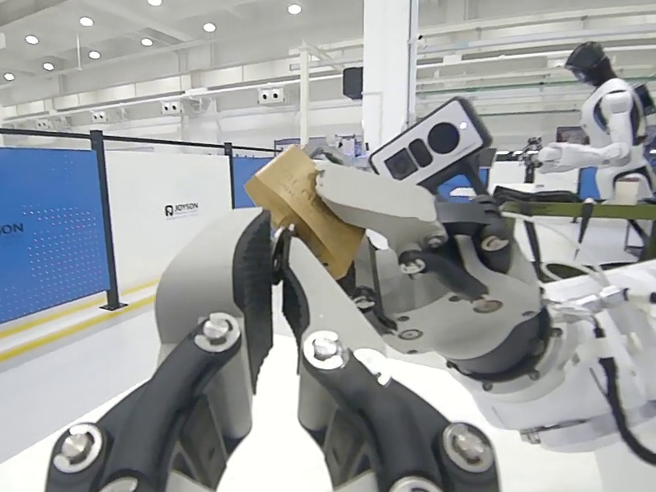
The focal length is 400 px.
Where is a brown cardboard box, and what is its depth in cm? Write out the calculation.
Pixel: (302, 204)
Edges: (268, 163), (352, 261)
Apparent size = √((352 − 268)² + (261 − 163)²) = 129 px
True size ≈ 5.3 cm
Depth = focal length × true size ÷ apparent size = 400 × 5.3 ÷ 129 = 16.4 cm
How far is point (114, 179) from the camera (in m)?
2.442
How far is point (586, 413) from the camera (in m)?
0.242
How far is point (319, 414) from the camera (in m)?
0.090
